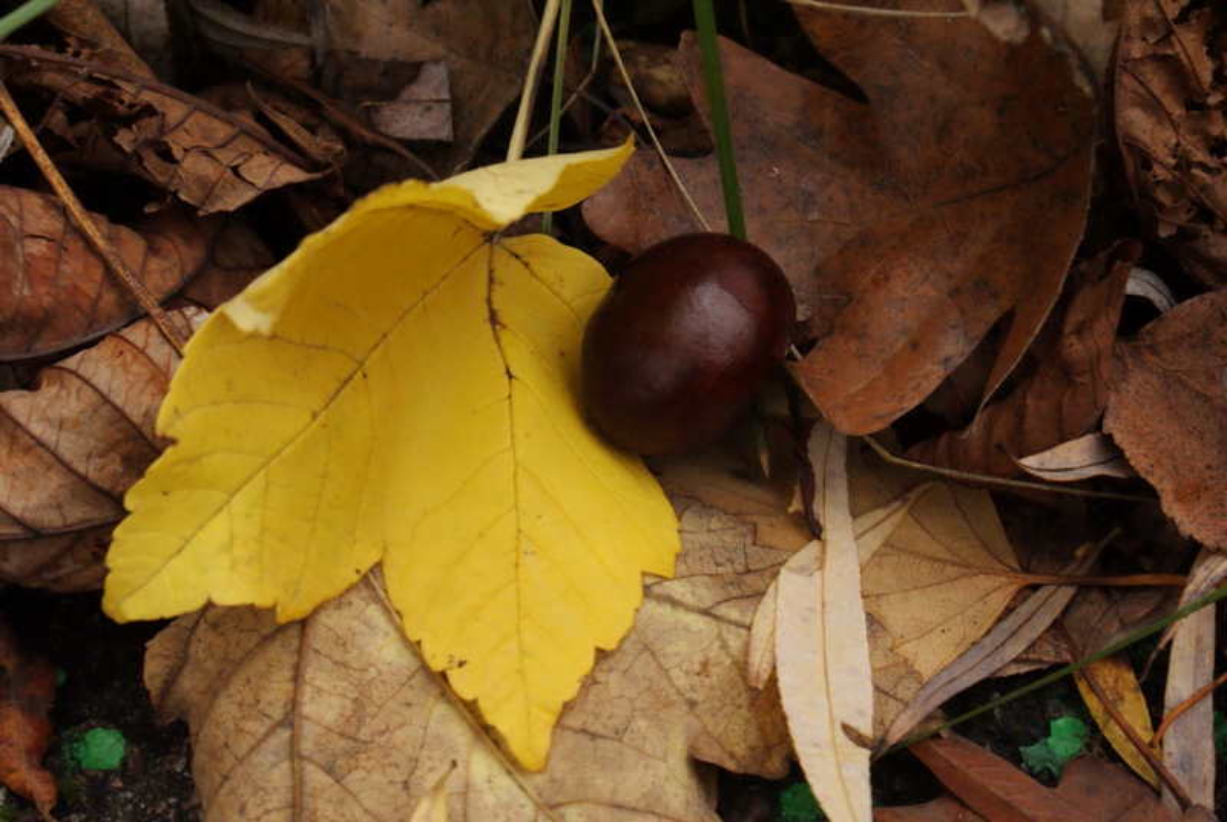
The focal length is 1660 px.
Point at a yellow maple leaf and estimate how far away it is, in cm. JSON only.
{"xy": [411, 445], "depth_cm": 21.2}
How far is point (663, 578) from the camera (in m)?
0.219
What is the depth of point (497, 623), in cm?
20.6
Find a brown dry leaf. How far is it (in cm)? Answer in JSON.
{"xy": [893, 197], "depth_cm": 23.0}
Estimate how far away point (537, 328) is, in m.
0.220
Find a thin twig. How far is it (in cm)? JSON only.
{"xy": [999, 480], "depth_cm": 22.6}
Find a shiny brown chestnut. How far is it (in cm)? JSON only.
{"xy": [684, 342], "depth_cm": 21.1}
